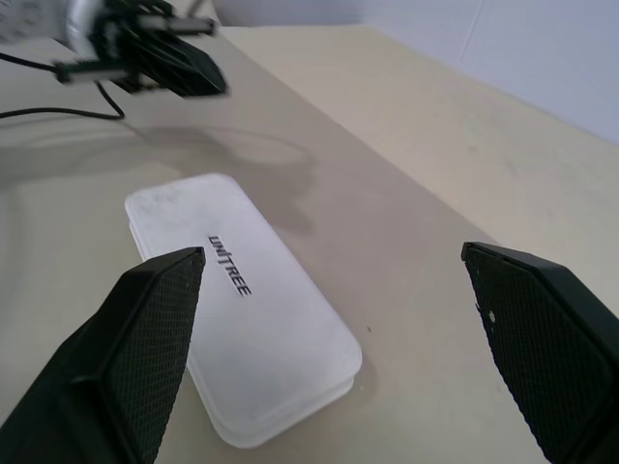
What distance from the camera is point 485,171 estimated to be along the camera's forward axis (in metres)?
0.432

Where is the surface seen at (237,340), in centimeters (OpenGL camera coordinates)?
(-3.4, -5.5, -19.2)

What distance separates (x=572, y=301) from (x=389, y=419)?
159 mm

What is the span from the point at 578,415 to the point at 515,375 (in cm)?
1.6

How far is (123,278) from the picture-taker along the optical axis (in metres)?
0.074

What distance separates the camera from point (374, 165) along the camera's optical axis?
0.390 meters

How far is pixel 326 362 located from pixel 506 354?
0.122 metres

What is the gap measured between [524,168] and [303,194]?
0.981 ft

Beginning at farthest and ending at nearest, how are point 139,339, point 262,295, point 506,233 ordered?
1. point 506,233
2. point 262,295
3. point 139,339

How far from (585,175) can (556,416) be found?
0.515 meters

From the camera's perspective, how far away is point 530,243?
0.346 metres

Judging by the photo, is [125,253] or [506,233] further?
[506,233]

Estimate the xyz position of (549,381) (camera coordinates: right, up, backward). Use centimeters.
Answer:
(4.4, -2.7, -6.7)

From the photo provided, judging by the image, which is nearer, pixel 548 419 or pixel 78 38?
pixel 548 419

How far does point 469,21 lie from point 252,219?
23.92 inches

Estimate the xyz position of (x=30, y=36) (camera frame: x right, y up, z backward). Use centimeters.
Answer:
(-19.1, 13.6, -26.3)

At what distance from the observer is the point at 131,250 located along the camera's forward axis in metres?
0.264

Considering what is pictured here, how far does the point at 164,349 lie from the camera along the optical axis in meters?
0.074

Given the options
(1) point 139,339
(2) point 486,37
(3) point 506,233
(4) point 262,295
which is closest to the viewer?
(1) point 139,339

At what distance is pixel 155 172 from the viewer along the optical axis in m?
0.326

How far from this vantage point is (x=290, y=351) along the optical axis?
7.56 inches

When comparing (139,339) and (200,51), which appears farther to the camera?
(200,51)

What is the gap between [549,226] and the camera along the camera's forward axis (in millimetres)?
375
